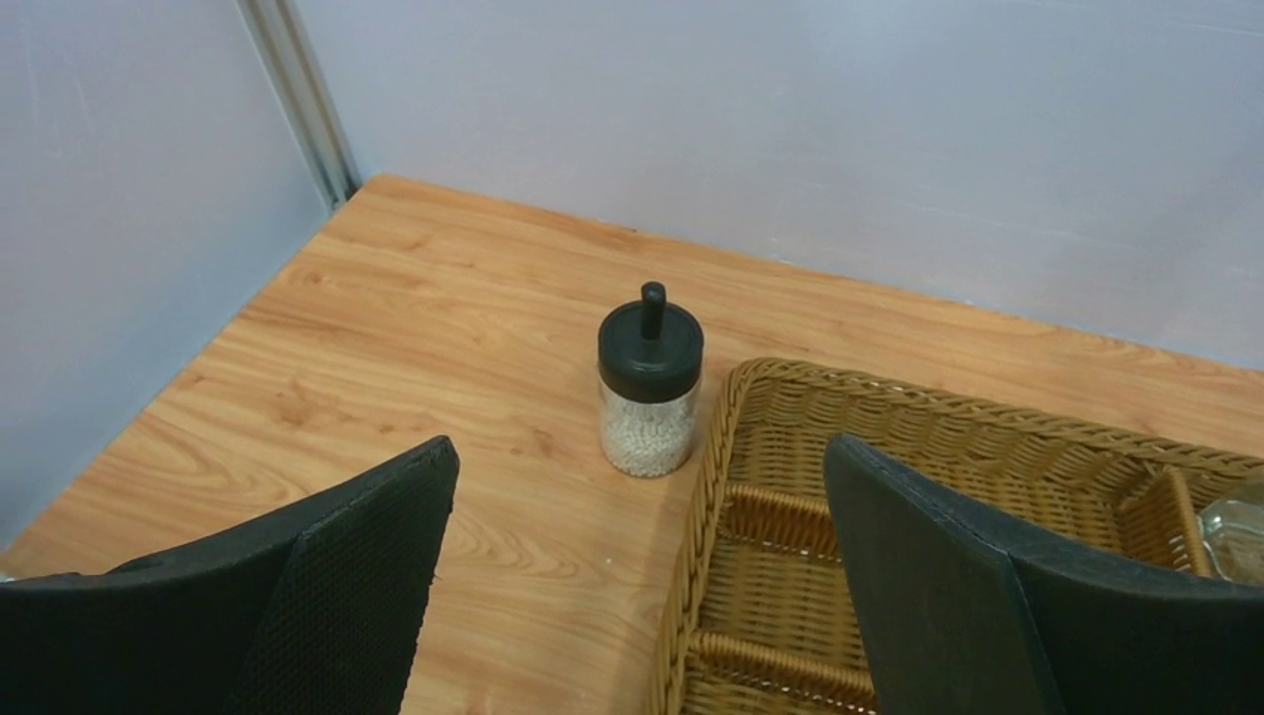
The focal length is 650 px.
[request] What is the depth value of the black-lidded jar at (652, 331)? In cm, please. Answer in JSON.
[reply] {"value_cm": 36.4}
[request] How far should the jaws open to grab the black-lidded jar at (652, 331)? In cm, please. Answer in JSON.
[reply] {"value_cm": 5.7}
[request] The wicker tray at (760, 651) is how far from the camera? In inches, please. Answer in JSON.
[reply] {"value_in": 12.1}
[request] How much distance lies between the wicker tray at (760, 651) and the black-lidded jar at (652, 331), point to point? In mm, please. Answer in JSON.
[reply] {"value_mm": 174}
